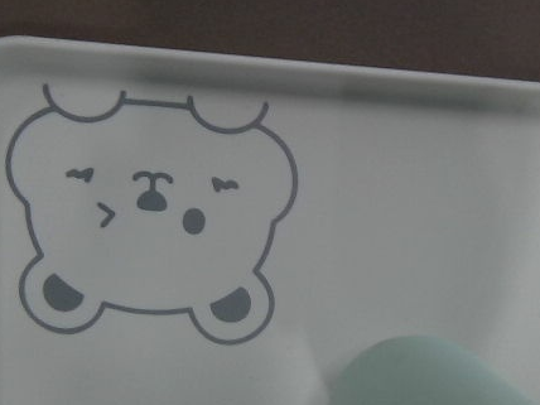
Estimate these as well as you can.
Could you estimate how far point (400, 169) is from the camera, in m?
0.211 meters

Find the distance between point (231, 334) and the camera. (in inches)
8.6 inches

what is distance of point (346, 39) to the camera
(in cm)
20.5 centimeters

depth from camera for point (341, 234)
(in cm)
21.4 centimeters

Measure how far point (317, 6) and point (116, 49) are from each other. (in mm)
70 millimeters

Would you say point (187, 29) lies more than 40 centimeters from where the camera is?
No

